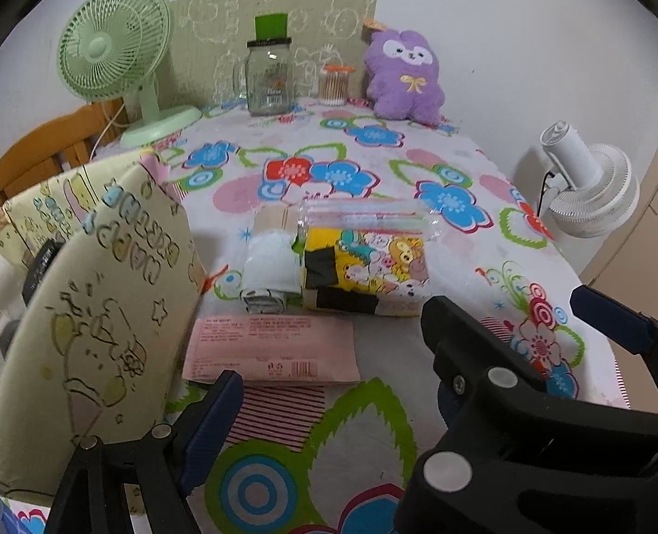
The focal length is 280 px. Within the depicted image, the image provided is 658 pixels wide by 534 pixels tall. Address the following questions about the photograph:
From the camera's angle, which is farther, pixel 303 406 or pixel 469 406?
pixel 303 406

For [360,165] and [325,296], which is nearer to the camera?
[325,296]

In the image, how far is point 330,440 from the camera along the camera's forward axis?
4.56 inches

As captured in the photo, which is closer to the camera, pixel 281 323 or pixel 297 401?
pixel 297 401

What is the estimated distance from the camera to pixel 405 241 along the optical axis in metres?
0.176

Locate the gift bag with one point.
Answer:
(92, 326)

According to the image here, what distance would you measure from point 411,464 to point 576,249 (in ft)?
3.993

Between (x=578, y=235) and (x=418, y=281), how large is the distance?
62.5 cm

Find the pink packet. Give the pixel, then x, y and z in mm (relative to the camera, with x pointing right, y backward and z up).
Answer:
(271,349), at (-30, -141, -42)

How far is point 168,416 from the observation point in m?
0.118

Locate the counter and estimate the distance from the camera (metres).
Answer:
(382, 418), 0.123 metres

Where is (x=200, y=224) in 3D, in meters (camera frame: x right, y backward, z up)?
(-0.108, -0.221, 0.038)

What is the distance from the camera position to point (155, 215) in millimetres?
110

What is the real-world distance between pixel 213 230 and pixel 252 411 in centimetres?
14.8

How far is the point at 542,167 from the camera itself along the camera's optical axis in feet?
2.016

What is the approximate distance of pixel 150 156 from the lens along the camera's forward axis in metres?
0.105

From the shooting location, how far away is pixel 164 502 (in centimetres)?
3.9

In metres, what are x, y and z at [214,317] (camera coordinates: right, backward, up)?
(-0.067, -0.154, -0.028)

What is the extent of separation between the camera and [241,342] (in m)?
0.142

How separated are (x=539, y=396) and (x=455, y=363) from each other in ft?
0.084
